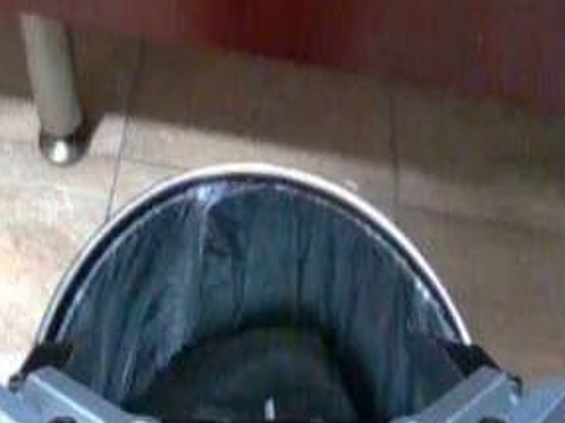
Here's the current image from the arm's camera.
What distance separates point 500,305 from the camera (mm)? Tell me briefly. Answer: 706 mm, roughly.
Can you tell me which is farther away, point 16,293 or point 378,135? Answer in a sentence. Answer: Point 378,135 is the farther one.
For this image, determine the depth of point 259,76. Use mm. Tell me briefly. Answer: Roughly 786 mm.
